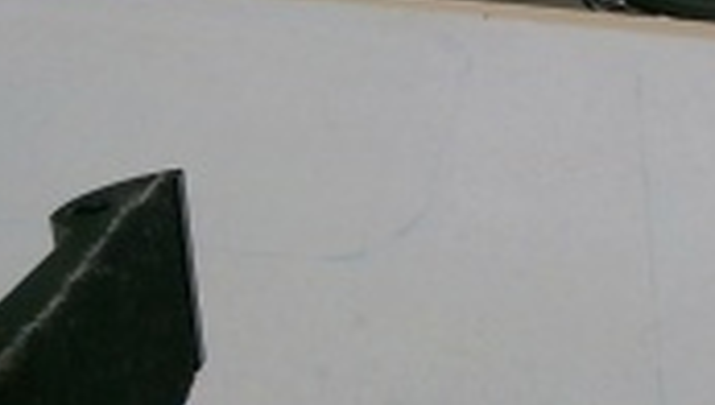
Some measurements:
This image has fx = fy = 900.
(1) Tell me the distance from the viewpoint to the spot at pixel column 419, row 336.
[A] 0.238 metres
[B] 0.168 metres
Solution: A
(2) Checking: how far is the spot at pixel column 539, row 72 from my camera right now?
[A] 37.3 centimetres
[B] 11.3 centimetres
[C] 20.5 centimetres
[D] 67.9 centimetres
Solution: A
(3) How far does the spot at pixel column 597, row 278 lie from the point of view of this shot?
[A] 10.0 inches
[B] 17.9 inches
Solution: A
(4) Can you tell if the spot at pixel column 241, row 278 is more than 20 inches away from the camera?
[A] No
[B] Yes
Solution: A
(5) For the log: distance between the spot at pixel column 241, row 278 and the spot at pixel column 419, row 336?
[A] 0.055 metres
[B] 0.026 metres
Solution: A
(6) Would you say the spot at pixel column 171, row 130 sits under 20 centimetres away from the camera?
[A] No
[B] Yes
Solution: A
